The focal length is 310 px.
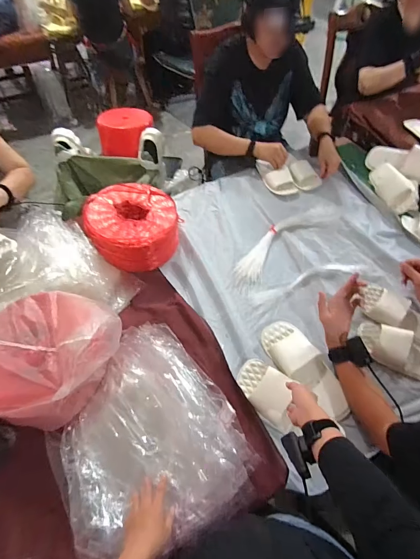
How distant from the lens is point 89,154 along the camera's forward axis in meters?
1.332

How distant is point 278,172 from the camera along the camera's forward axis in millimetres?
1083

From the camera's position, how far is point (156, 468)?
63.9 cm

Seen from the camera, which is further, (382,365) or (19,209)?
(19,209)

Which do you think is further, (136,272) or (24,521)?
(136,272)

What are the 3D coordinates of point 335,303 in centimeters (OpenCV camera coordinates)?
(30.3, 5.8, 74.5)

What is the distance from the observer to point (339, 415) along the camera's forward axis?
0.710 metres

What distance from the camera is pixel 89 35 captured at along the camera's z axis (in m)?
1.841

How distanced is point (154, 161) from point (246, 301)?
70.5 cm

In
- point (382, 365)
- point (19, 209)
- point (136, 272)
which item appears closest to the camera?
point (382, 365)

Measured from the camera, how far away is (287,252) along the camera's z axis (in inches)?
37.20

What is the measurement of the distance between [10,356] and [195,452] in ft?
1.381

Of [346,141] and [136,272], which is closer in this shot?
[136,272]

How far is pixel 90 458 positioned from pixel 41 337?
0.893ft

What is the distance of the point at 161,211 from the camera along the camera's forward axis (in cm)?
91.3

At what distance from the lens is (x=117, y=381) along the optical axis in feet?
2.392

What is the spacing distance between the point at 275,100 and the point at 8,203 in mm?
1017

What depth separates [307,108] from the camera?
124.7cm

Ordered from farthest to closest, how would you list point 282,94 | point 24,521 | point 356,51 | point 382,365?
1. point 356,51
2. point 282,94
3. point 382,365
4. point 24,521

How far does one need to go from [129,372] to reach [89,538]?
30.7 cm

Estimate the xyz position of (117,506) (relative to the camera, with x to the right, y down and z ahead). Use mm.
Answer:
(-178, 438, 592)

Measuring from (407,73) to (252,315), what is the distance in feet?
3.656

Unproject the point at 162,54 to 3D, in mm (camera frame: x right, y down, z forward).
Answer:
(-324, -1537, 2103)
